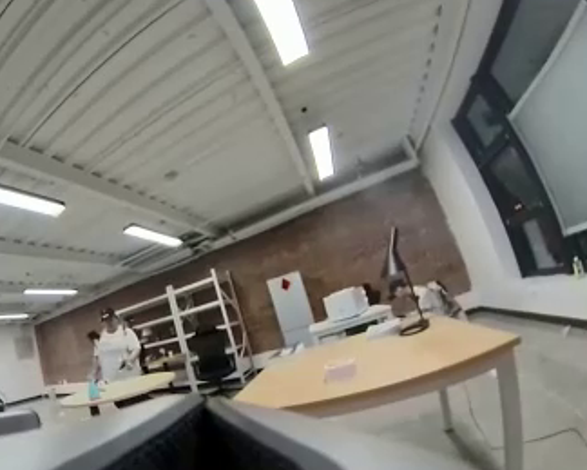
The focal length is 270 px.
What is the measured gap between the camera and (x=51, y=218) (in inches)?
100.86

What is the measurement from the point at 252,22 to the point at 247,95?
72.7cm

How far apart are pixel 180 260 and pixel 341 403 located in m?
4.827

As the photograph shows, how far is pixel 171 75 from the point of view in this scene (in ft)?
5.883

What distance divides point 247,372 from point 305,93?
4409 mm

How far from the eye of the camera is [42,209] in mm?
1848

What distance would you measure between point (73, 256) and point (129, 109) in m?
3.245

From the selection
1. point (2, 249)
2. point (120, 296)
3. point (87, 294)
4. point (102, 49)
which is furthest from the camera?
point (120, 296)

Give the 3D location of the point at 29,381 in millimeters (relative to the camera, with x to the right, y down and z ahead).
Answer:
(-5693, 3368, 3659)

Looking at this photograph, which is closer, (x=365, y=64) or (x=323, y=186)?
(x=365, y=64)

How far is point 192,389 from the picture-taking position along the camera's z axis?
4050mm

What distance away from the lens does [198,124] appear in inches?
96.01

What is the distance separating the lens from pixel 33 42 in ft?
3.187

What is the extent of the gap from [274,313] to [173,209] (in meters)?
2.566

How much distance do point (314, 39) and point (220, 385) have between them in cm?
424.6

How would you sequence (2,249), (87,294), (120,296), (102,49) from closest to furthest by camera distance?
(102,49) < (2,249) < (87,294) < (120,296)

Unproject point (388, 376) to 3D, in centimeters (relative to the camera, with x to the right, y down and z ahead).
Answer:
(32.7, 44.1, 83.9)

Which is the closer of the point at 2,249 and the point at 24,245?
the point at 2,249

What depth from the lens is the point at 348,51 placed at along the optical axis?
234.2cm

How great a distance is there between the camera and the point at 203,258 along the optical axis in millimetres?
5267

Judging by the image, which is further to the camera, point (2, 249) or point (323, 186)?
point (323, 186)

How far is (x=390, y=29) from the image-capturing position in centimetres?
223.5

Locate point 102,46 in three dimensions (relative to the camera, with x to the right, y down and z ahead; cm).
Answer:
(-113.1, -128.8, 129.1)
